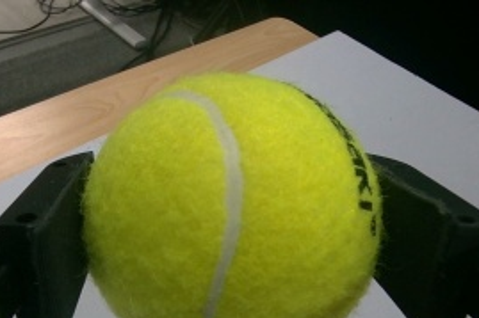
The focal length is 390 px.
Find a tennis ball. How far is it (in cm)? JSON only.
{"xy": [232, 192], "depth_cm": 7.4}
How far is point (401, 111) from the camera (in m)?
0.445
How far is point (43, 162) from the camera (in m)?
0.332
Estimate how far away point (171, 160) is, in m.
0.077
